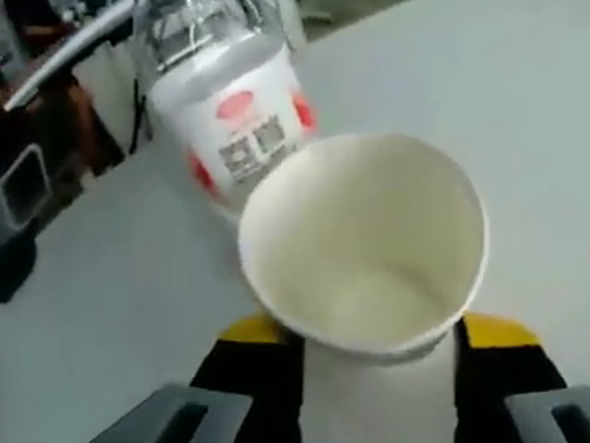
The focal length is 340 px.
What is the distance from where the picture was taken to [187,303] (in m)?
0.198

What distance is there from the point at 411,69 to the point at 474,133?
10.9 cm

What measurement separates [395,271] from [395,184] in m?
0.038

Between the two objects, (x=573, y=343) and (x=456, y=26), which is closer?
(x=573, y=343)

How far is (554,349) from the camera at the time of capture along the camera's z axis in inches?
4.23

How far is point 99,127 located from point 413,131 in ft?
5.483

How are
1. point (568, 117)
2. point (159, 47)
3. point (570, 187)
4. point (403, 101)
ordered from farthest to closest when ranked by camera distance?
point (403, 101), point (568, 117), point (570, 187), point (159, 47)

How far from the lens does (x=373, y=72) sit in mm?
286

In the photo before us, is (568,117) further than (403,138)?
Yes

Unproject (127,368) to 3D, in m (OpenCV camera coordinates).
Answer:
(-0.111, 0.095, 0.182)

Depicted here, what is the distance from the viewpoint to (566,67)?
202 millimetres

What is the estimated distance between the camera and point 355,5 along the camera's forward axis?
2.506 m

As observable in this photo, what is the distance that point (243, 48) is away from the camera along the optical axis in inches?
3.76

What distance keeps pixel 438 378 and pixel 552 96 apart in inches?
8.73

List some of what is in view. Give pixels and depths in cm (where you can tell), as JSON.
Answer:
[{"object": "clear water bottle", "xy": [218, 72]}, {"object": "paper cup", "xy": [363, 245], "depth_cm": 12.6}]

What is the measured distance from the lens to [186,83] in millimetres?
96

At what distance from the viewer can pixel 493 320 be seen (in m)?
0.088

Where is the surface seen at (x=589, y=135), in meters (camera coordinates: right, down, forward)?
(0.194, -0.052, 0.157)
